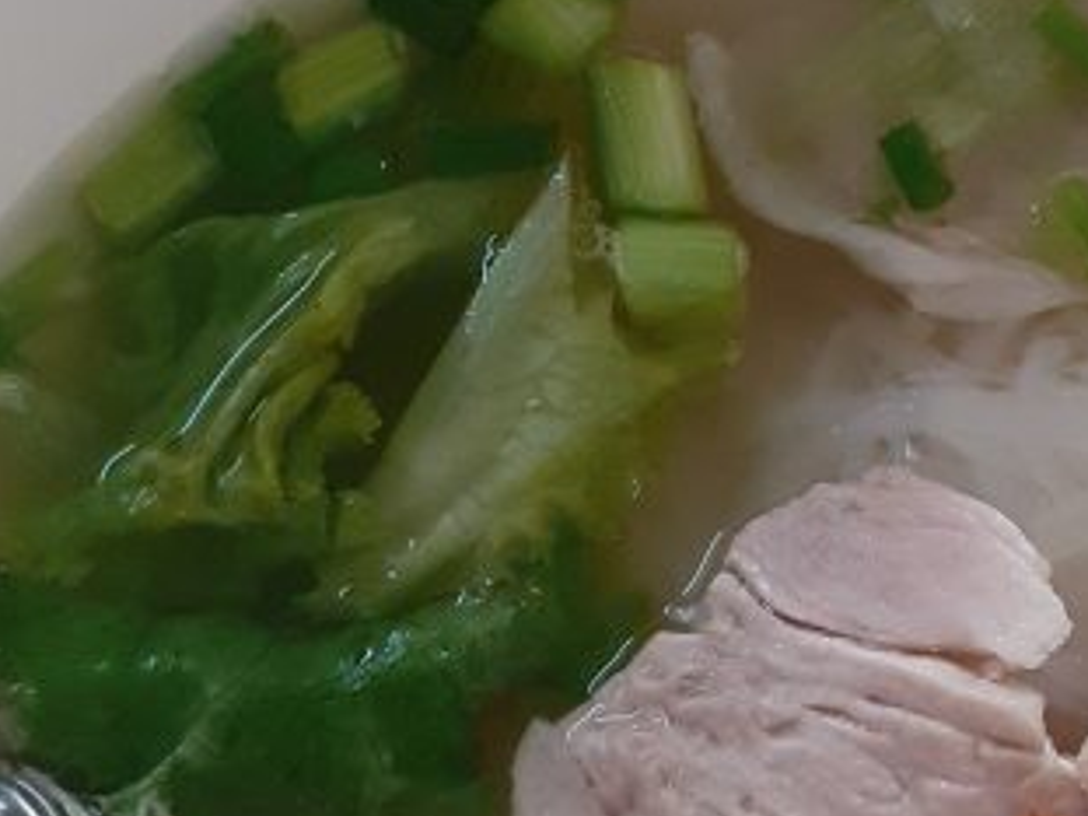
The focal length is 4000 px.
> How far is it from the green leafy vegetable @ (288, 705) over to the surface at (743, 218)?
4.8 centimetres.
> What is the distance between the camera and the green leafy vegetable @ (288, 705)?
25.2 centimetres.
> what's the real distance the surface at (166, 166) to the surface at (858, 36)
4.9 centimetres.
> Camera distance of the surface at (858, 36)?
27.4 centimetres.
> Give me the range from the camera to the surface at (743, 218).
27.3 centimetres.
> What depth does the camera see the surface at (341, 513) at?
25.5 centimetres.
> Please tell me the depth of the surface at (166, 166) as seen from the camera.
25.6 centimetres.
